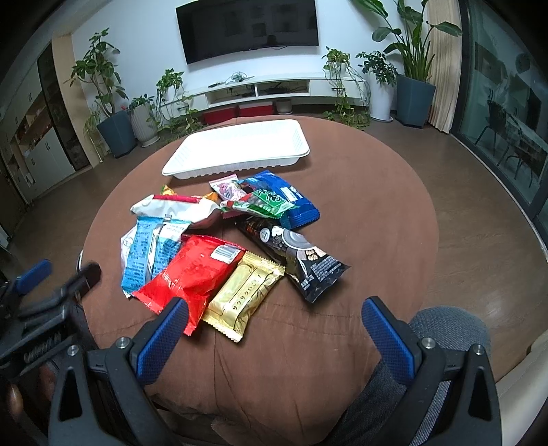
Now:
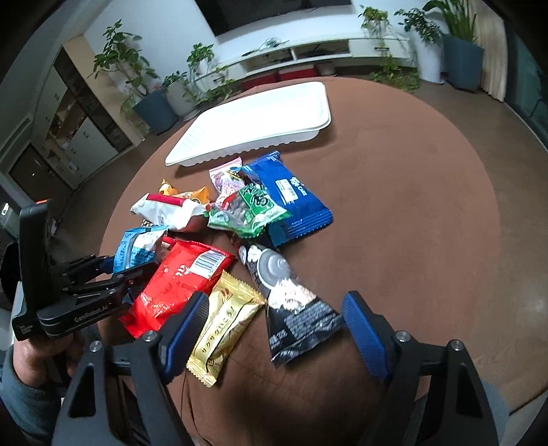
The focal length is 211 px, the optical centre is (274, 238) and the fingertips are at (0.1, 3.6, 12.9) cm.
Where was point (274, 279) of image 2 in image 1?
[297, 243]
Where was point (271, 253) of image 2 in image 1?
[289, 230]
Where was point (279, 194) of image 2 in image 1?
[285, 196]
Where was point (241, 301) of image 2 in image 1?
[264, 272]
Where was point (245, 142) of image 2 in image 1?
[237, 162]
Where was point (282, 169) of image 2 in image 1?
[282, 181]
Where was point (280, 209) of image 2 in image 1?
[290, 204]
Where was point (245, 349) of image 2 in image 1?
[270, 306]
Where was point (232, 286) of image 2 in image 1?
[256, 262]
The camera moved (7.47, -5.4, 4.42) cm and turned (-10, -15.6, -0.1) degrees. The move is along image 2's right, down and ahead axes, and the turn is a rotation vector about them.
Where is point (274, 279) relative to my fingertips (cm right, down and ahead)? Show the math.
Same point in image 1: (297, 243)
Lens distortion: small
Without the rotation = (297, 243) rotated by (10, 15.6, 0.1) degrees = (359, 205)
Disparity in x = 359 − 274 = 85 px
Pixels from centre = 359 − 274 = 85 px
Depth = (focal length × move right − pixels from centre × move ahead) ÷ disparity = (211 × 7.47 − 85 × 4.42) ÷ 85 = (1576.17 − 375.7) ÷ 85 = 1200.47 ÷ 85 = 14.1 cm
Right of the camera = (x − centre x) × depth ÷ focal length = (274 − 274) × 14.1 ÷ 211 = 0.0 cm
Down from the camera = (y − centre y) × depth ÷ focal length = (279 − 238) × 14.1 ÷ 211 = 2.7 cm
Offset = (right, down, depth) − fingertips = (0.0, 2.7, 14.1) − (0.1, 3.6, 12.9) = (-0.1, -0.9, 1.2) cm
Between the fingers? maybe
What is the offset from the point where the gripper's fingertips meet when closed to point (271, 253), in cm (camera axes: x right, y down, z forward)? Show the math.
Same point in image 1: (289, 230)
Lens distortion: small
Without the rotation = (289, 230) rotated by (10, 15.6, 0.1) degrees = (351, 191)
Disparity in x = 351 − 271 = 80 px
Pixels from centre = 351 − 274 = 77 px
Depth = (focal length × move right − pixels from centre × move ahead) ÷ disparity = (211 × 7.47 − 77 × 4.42) ÷ 80 = (1576.17 − 340.34) ÷ 80 = 1235.83 ÷ 80 = 15.4 cm
Right of the camera = (x − centre x) × depth ÷ focal length = (271 − 274) × 15.4 ÷ 211 = -0.2 cm
Down from the camera = (y − centre y) × depth ÷ focal length = (253 − 238) × 15.4 ÷ 211 = 1.1 cm
Offset = (right, down, depth) − fingertips = (-0.2, 1.1, 15.4) − (0.1, 3.6, 12.9) = (-0.3, -2.5, 2.5) cm
Between the fingers? no
